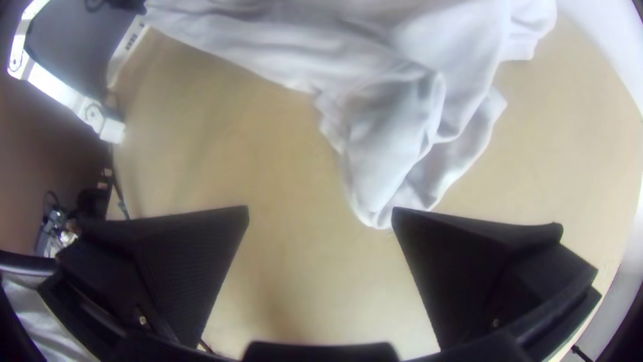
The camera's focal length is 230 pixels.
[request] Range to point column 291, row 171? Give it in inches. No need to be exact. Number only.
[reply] 9
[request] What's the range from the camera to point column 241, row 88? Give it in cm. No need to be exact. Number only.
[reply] 28
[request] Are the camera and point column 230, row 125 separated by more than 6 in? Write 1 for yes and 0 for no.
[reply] 1
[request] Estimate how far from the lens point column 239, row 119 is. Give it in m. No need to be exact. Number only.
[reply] 0.27
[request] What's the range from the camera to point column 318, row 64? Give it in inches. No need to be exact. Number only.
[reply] 8
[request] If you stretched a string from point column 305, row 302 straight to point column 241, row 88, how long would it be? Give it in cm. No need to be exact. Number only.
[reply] 27
